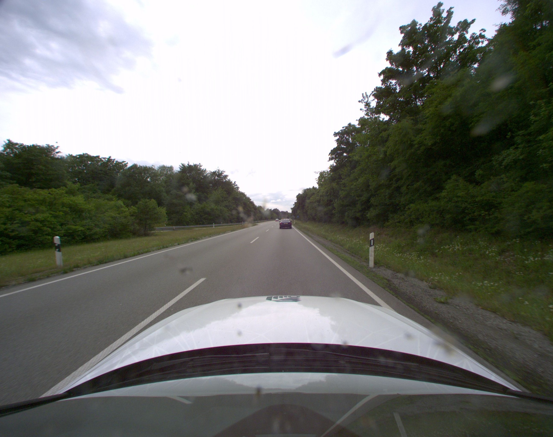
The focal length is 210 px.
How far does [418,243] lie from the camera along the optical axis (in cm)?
839

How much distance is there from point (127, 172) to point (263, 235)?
4766 centimetres

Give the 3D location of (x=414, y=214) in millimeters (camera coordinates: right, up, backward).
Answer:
(7419, 134, -11429)

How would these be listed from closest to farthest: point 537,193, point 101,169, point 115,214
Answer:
1. point 537,193
2. point 115,214
3. point 101,169

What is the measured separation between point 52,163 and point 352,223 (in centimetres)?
6216

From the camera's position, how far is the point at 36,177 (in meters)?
41.6

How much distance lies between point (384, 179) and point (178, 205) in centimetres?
4974

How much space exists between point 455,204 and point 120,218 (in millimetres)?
29903

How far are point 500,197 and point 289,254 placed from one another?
24.3 ft

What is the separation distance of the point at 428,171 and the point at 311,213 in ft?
109

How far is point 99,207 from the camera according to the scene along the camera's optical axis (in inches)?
839

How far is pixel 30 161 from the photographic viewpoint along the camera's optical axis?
4107 centimetres

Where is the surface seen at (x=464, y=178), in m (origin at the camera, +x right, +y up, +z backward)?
(8.05, 1.69, -9.05)

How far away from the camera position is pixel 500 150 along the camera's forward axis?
316 inches

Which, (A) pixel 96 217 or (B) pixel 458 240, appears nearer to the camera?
(B) pixel 458 240

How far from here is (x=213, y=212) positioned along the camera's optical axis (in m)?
58.3

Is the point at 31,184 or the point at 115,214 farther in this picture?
the point at 31,184

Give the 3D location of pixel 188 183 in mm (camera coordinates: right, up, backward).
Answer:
(-29653, 10690, -66810)

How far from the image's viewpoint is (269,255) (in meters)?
8.59

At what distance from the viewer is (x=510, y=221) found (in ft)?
20.7

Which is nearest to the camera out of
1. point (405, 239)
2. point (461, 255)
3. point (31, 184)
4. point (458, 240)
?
point (461, 255)

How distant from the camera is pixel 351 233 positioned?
1899 centimetres

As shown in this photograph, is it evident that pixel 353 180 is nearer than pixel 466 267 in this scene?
No
